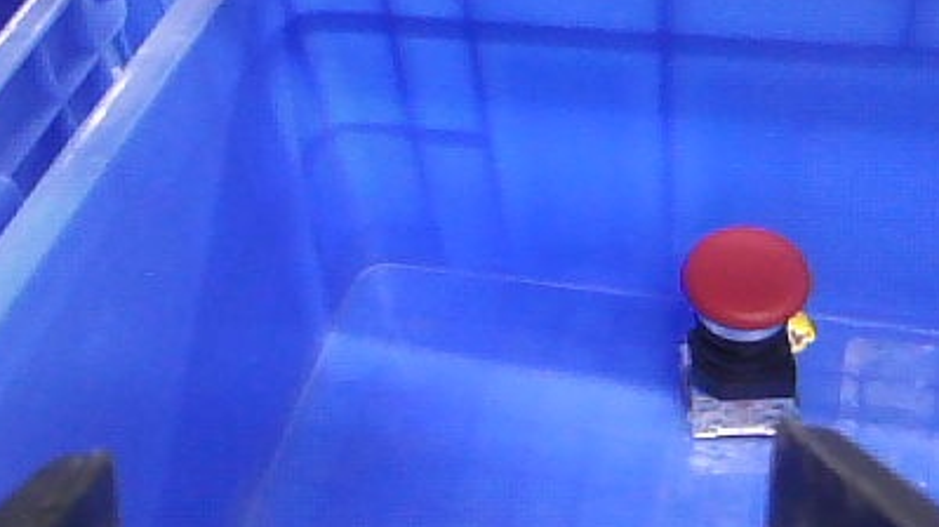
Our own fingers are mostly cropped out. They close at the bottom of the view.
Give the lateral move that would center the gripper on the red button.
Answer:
96 mm to the right.
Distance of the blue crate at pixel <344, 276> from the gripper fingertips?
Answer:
Roughly 339 mm.
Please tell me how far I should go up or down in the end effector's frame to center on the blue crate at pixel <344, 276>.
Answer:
113 mm down.
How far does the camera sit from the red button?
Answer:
Roughly 345 mm.
